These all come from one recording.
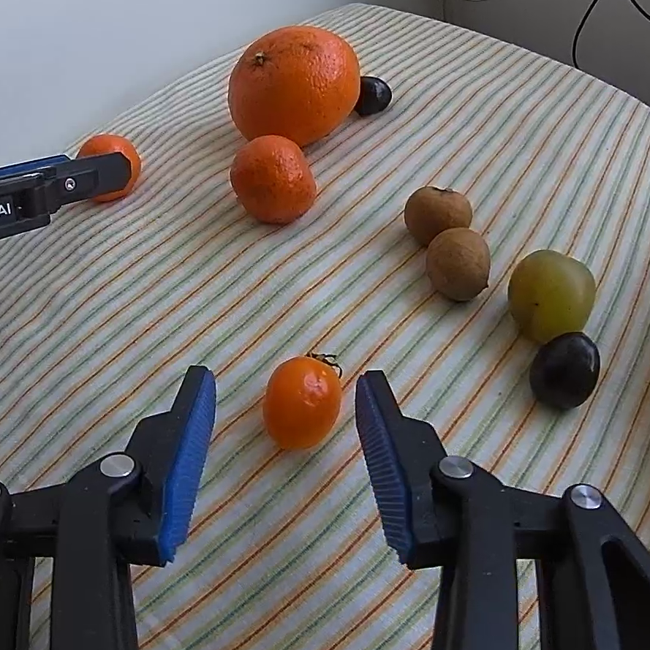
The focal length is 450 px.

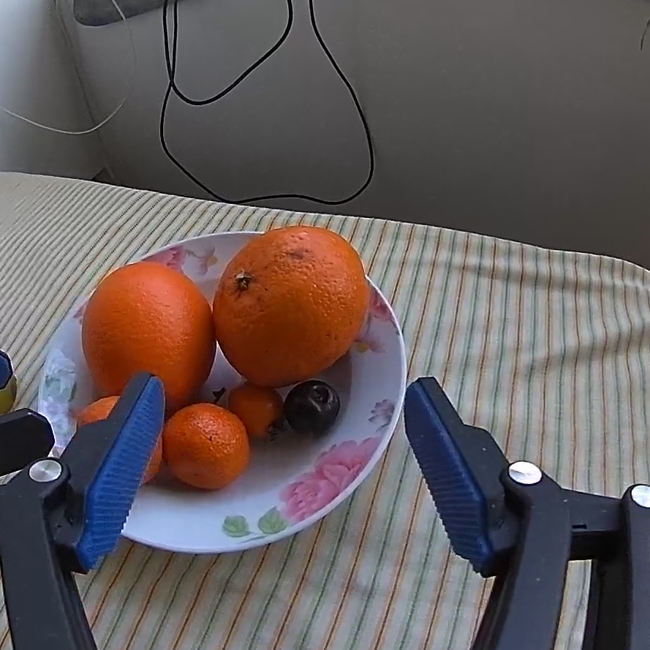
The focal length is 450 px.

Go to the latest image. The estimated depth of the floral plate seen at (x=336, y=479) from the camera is sixteen centimetres.
